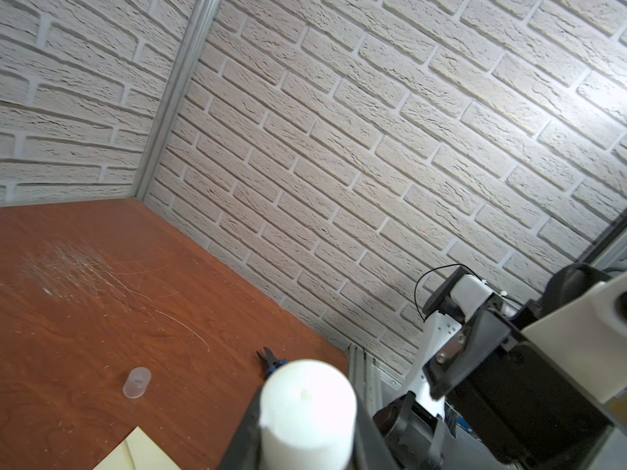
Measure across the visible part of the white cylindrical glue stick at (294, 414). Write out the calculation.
Physical size ≈ 2.3 cm
Endpoints: (260, 414), (356, 414)
Apparent size = 356 - 260 = 96 px
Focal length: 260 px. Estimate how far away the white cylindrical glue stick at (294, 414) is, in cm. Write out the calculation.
Distance from the camera = focal length × physical size / apparent size = 260 × 2.3 / 96 = 6.2 cm
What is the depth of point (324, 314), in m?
0.740
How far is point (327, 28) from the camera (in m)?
0.584
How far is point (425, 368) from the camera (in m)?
0.203
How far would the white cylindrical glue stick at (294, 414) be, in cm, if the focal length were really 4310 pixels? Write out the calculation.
Distance from the camera = focal length × physical size / apparent size = 4310 × 2.3 / 96 = 103.3 cm
